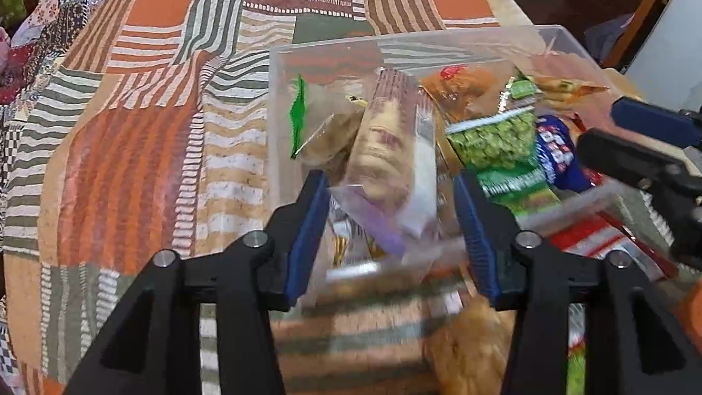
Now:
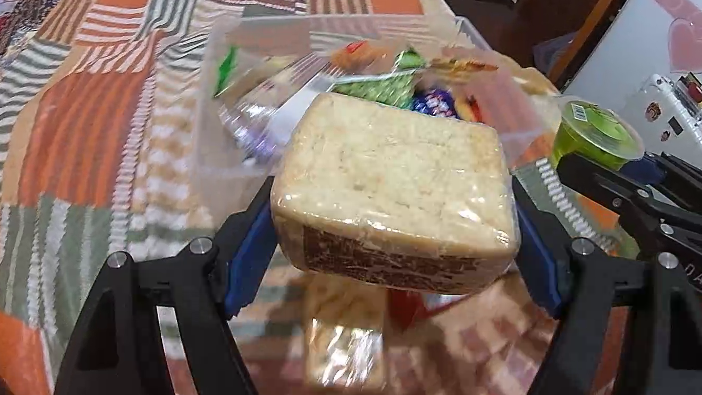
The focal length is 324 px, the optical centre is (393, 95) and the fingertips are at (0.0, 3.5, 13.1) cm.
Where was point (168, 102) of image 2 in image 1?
[225, 147]
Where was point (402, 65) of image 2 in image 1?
[512, 96]
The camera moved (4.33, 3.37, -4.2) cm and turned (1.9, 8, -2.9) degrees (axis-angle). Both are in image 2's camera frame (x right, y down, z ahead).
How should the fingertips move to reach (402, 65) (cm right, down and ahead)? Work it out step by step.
Match in image 1: (512, 96)
Lens distortion: too large to triangulate
Depth ~ 25.1 cm
Right of the camera = (x - centre x) * depth / focal length = (402 - 393) * 25.1 / 324 = 0.7 cm
Down from the camera = (y - centre y) * depth / focal length = (65 - 95) * 25.1 / 324 = -2.3 cm
From the fingertips = (right, down, depth) - fingertips = (0.7, -2.3, 25.1) - (0.0, 3.5, 13.1) = (0.7, -5.8, 12.0) cm
Between the fingers? no
